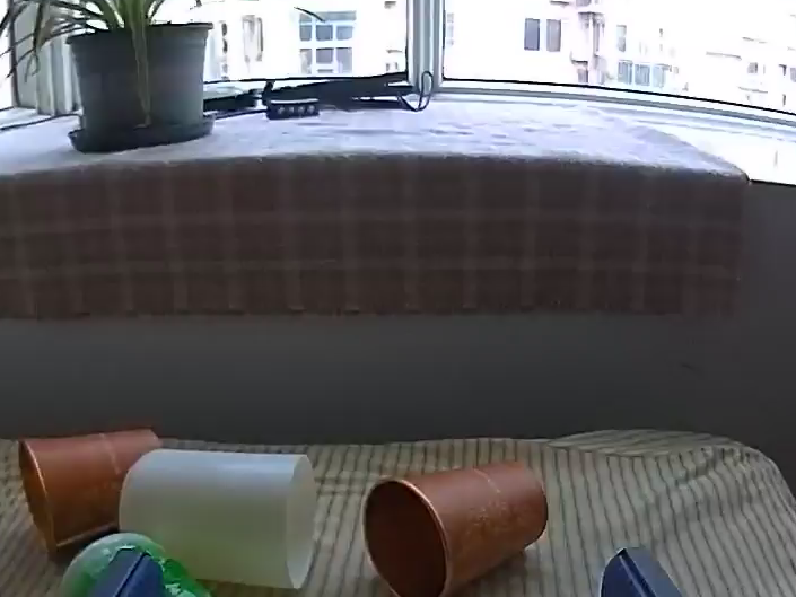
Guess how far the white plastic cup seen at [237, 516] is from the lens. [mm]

339mm

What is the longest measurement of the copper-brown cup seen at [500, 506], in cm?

10.1cm

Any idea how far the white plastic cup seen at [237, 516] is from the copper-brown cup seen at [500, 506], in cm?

13.6cm

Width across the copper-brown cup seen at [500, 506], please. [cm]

6.0cm

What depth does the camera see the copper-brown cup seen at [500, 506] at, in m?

0.358m

